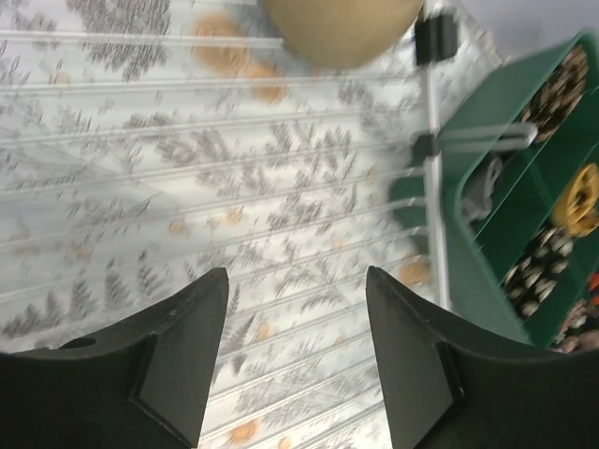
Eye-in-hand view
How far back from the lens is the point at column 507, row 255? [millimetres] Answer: 341 millimetres.
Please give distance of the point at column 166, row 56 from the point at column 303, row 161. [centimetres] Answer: 12.1 centimetres.
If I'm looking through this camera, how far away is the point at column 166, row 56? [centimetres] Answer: 23.7 centimetres.
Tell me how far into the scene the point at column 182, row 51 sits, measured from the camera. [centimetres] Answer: 24.1 centimetres.
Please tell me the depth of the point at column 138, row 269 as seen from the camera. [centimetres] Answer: 24.3 centimetres.
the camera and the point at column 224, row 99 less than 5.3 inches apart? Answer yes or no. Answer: No.
